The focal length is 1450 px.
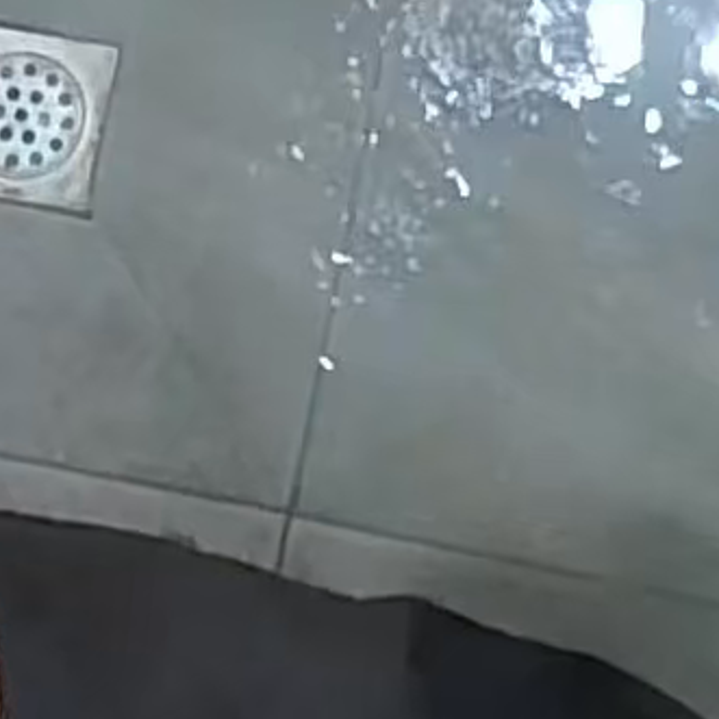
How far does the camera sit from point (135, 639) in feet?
1.567

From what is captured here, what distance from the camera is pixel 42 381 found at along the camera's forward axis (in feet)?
2.739

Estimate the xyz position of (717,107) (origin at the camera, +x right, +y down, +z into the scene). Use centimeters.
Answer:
(20.2, -14.2, 80.9)

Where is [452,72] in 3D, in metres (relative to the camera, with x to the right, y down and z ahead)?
(0.054, -0.164, 0.822)

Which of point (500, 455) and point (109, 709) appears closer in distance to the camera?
point (109, 709)

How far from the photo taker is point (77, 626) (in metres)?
0.462

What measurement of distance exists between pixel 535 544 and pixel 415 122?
24.7cm

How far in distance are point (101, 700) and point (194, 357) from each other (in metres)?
0.390

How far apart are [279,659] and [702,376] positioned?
0.374 metres

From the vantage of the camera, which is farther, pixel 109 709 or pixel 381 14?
pixel 381 14

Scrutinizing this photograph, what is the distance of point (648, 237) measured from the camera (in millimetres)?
814

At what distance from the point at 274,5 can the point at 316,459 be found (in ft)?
0.864

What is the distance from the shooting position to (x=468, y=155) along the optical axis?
0.822 metres

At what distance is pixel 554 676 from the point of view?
2.177 feet

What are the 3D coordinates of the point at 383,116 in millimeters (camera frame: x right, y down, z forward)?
(14, -139, 823)

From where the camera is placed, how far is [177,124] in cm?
83.5

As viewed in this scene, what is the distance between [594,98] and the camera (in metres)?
0.817

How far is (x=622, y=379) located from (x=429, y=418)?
0.363ft

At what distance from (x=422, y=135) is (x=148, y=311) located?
0.187 meters

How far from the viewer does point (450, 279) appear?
2.705 feet
